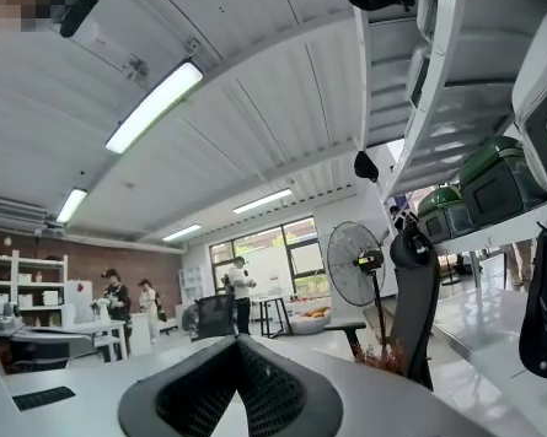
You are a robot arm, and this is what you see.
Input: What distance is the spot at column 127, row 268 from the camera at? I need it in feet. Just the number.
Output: 12.1
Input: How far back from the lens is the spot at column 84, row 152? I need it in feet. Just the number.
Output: 5.3
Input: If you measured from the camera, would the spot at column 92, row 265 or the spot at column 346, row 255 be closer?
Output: spot at column 346, row 255
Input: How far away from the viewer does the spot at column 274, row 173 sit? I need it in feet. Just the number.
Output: 10.6
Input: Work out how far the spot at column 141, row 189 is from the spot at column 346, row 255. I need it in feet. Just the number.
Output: 10.6
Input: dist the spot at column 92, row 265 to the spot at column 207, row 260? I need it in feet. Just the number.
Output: 9.3
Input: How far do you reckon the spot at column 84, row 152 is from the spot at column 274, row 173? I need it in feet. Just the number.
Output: 9.5
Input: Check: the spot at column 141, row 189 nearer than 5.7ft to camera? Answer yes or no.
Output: No.
